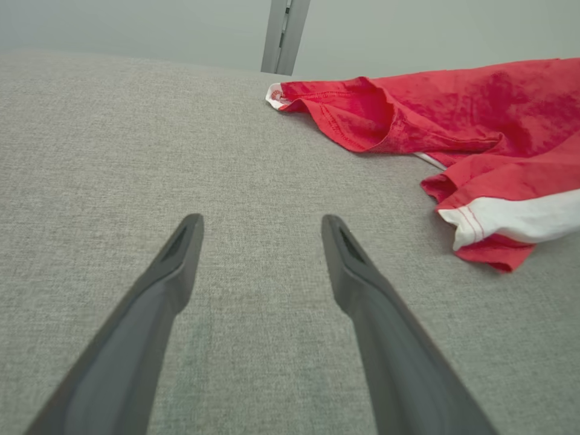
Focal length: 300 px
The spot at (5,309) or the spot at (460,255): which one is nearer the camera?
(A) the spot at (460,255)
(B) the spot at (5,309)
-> B
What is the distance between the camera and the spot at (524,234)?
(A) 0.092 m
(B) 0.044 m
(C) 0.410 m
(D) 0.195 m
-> D
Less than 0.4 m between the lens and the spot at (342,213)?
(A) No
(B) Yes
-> B
